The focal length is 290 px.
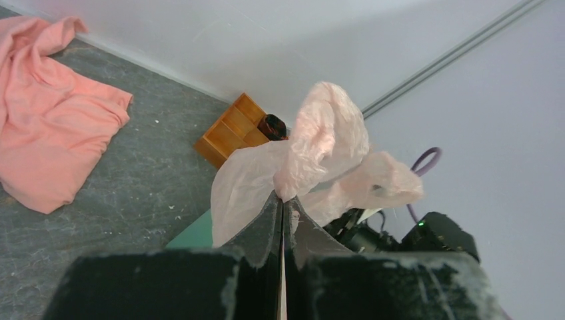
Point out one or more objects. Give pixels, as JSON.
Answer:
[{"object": "film", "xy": [323, 137]}]

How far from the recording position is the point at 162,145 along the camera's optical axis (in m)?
0.615

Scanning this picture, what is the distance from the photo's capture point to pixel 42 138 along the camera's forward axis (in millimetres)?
440

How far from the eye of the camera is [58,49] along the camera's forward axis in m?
0.533

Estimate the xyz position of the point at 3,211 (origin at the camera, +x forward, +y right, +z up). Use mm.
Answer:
(388, -385, -68)

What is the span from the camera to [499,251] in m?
0.691

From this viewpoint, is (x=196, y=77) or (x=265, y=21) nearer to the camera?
(x=265, y=21)

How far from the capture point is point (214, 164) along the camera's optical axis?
68.5 cm

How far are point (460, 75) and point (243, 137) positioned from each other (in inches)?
26.36

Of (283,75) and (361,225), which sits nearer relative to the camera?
(361,225)

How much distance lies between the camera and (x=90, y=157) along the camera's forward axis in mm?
475

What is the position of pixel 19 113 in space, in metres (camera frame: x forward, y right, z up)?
(0.433, -0.406, 0.073)

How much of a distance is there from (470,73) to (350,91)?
1.144ft

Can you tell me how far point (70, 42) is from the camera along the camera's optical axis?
1.905 feet

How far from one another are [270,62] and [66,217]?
22.72 inches

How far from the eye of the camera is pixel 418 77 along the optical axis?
3.055 feet

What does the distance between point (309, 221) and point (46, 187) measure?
473mm

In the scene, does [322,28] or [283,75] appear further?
[283,75]
